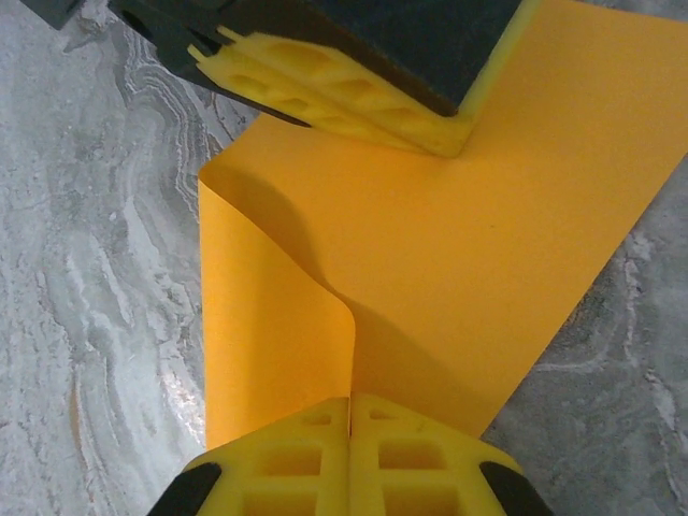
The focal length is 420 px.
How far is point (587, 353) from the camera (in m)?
0.091
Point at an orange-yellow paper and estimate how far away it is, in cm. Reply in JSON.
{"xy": [459, 260], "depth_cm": 9.9}
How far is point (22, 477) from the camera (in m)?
0.116
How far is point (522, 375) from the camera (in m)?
0.092
